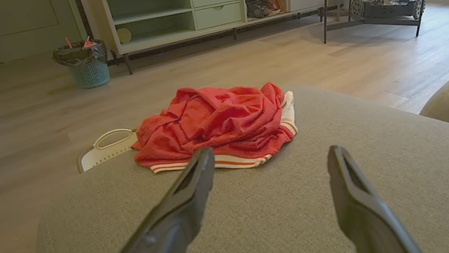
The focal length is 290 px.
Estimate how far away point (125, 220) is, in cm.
28.7
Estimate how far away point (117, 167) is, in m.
0.373
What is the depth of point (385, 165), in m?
0.306
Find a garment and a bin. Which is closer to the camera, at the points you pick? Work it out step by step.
Garment: at (220, 122), depth ≈ 34.9 cm
Bin: at (83, 64), depth ≈ 153.7 cm
Depths: 34.9 < 153.7
Answer: garment
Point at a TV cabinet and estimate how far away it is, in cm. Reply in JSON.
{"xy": [196, 9], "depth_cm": 191.6}
